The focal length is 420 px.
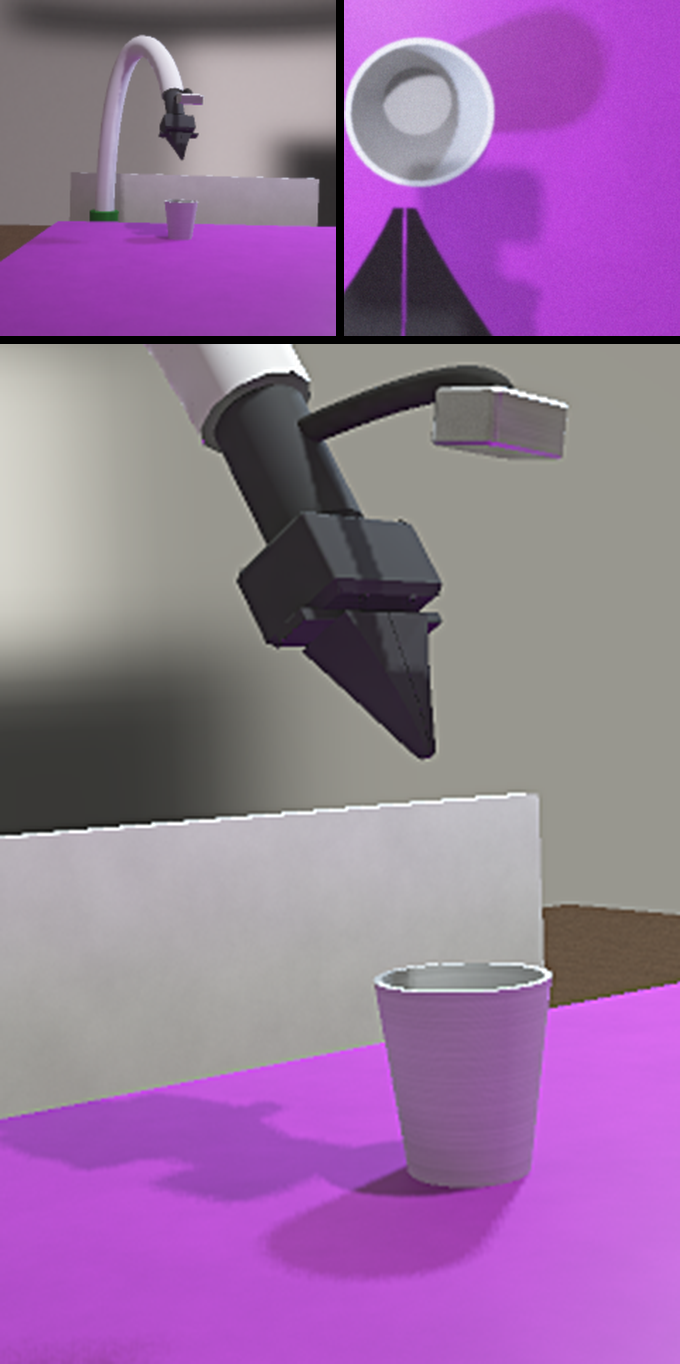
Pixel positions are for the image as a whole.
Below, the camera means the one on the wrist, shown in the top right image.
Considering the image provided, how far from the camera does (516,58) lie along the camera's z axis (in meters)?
0.309

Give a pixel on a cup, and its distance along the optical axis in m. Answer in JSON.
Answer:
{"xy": [419, 112], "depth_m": 0.298}

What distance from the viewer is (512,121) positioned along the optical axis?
32.0 centimetres

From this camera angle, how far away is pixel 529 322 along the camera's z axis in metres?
0.362

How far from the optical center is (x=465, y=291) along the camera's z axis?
344 mm

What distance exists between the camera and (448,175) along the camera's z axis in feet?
0.750

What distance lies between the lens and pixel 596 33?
12.53 inches

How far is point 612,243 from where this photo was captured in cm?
36.1
